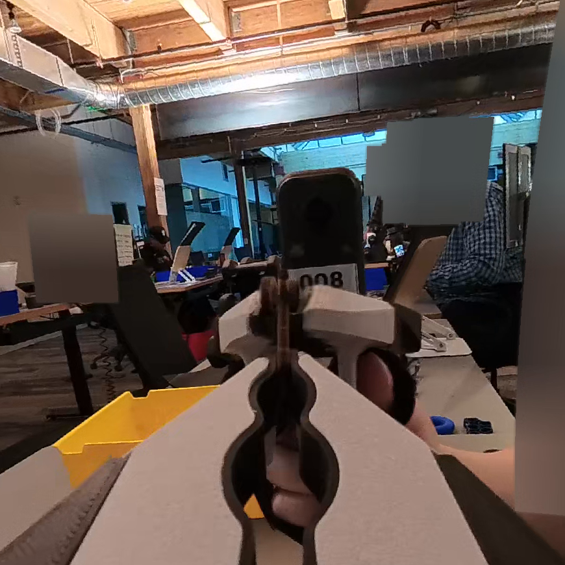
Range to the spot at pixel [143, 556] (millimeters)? about 69 mm
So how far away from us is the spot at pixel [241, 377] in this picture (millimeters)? about 117 mm
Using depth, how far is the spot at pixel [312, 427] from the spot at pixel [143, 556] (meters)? about 0.041 m
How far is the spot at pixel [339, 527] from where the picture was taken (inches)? about 2.9 in
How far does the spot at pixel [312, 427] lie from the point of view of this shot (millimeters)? about 98 mm
